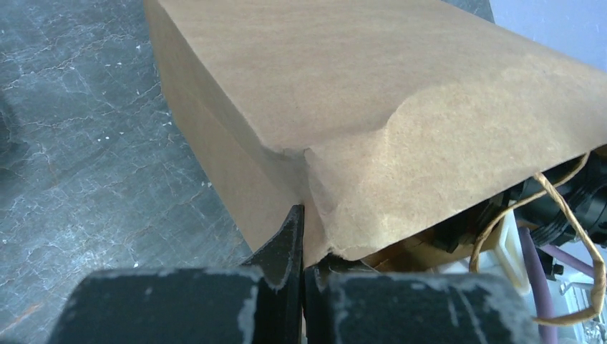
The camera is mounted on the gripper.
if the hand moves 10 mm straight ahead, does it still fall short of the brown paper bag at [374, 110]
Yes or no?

yes

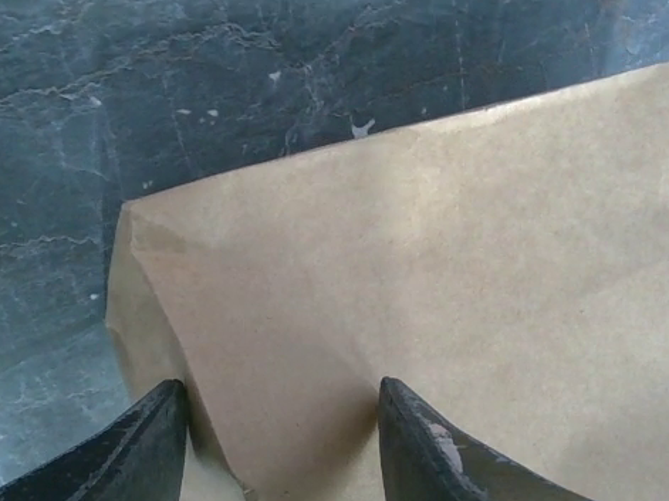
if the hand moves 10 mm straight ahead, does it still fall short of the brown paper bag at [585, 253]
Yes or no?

yes

